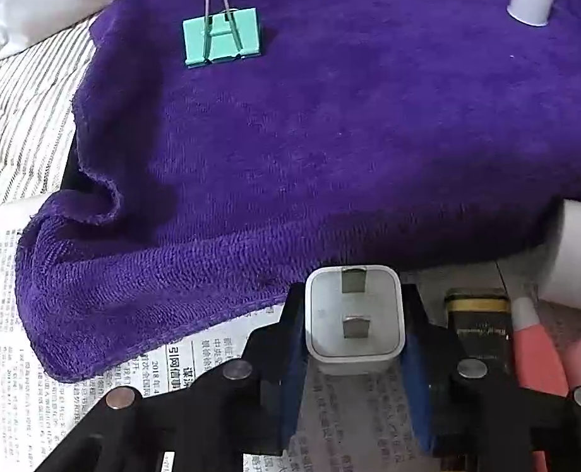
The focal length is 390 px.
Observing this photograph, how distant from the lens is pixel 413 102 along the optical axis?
0.163 m

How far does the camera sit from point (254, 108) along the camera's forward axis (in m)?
0.172

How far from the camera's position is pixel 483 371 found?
74mm

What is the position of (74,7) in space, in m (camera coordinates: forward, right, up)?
(0.246, -0.190, 0.180)

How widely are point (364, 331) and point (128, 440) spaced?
0.065m

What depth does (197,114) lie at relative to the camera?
0.176 meters

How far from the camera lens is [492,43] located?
180 mm

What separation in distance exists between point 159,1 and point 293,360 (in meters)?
0.222

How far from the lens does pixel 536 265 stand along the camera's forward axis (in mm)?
123

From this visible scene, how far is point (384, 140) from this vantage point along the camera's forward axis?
154mm

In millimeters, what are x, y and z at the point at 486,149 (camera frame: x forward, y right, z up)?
(145, 82, 36)

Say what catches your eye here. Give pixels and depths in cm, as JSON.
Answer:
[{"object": "purple towel", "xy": [390, 113], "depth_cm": 16.1}, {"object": "teal binder clip", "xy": [221, 37], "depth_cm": 18.5}, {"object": "white charger plug", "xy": [354, 315], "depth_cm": 10.3}, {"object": "pink tube", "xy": [539, 346], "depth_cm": 10.1}]

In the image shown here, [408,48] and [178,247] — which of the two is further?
[408,48]

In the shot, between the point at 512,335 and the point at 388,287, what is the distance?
4.7 centimetres

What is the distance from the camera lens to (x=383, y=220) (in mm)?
101

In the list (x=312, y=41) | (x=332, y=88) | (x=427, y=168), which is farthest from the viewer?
(x=312, y=41)

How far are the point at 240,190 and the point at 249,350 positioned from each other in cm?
7.5

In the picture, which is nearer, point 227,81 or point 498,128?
point 498,128
